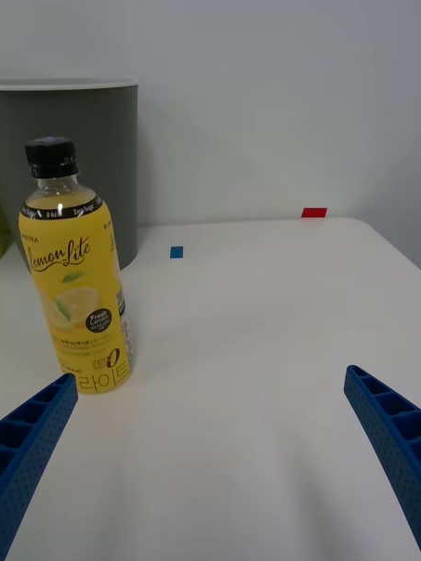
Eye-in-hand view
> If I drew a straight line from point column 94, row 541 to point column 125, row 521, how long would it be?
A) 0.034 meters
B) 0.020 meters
B
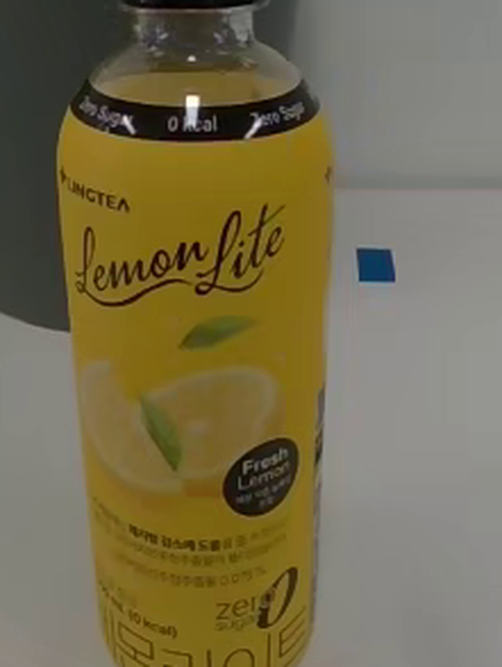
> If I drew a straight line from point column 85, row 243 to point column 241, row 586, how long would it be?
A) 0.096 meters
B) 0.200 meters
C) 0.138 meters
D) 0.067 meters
A
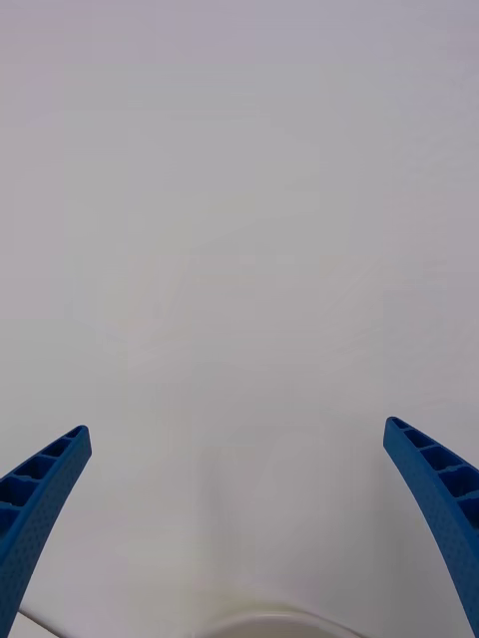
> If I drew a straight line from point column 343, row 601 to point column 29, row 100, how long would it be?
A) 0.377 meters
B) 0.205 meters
A
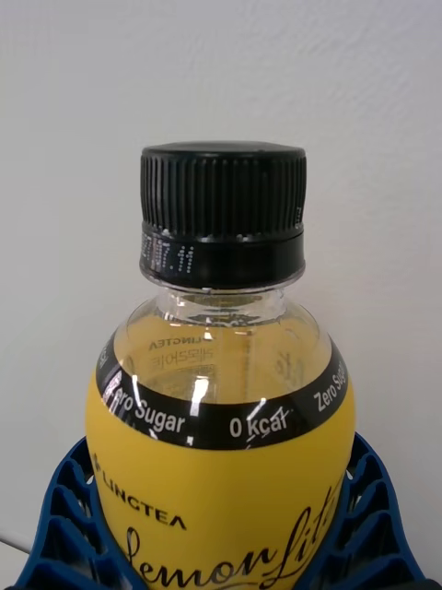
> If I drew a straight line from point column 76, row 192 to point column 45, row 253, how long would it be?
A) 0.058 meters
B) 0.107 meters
A
